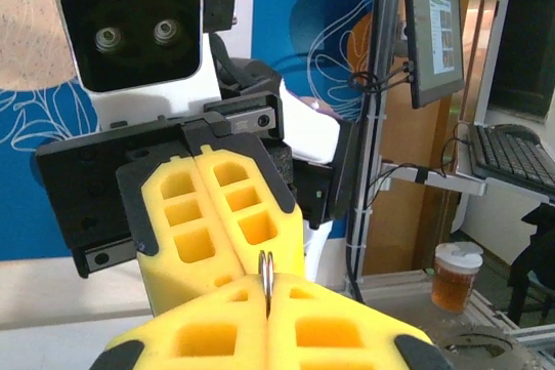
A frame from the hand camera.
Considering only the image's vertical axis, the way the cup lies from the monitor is down.
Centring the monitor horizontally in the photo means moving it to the left.
